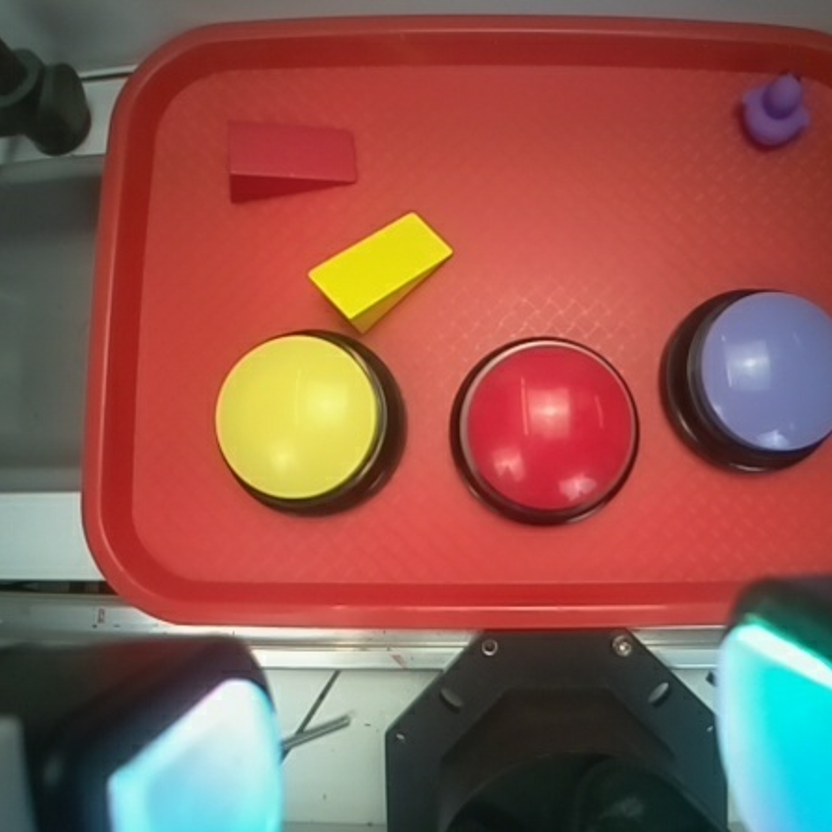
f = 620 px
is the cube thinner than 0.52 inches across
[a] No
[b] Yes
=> [a] No
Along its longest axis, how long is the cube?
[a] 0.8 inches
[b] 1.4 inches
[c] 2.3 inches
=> [c] 2.3 inches
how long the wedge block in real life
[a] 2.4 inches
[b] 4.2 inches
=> [a] 2.4 inches
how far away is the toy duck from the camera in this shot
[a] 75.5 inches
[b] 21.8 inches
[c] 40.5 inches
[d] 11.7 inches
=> [d] 11.7 inches
